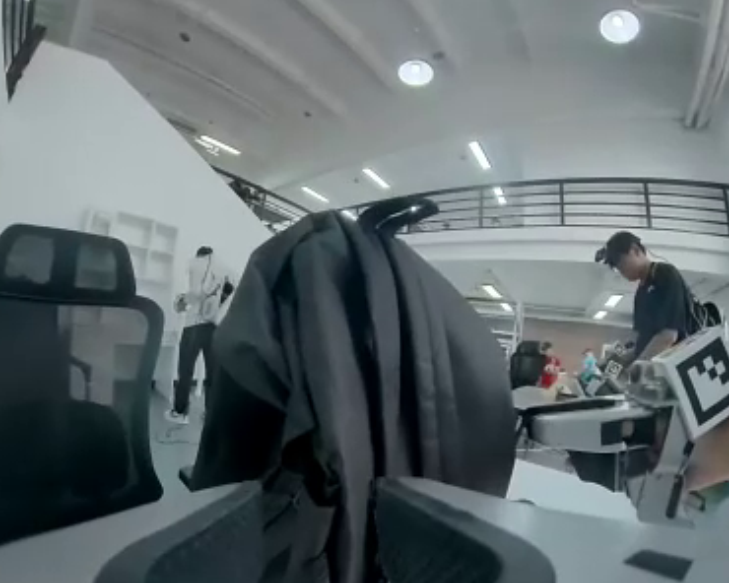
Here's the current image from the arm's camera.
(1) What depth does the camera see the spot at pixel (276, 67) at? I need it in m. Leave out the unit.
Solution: 5.21
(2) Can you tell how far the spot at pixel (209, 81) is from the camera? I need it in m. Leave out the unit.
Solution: 5.18
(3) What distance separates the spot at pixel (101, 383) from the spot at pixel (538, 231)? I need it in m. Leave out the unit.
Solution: 4.65
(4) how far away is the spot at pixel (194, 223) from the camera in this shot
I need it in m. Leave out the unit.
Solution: 3.15
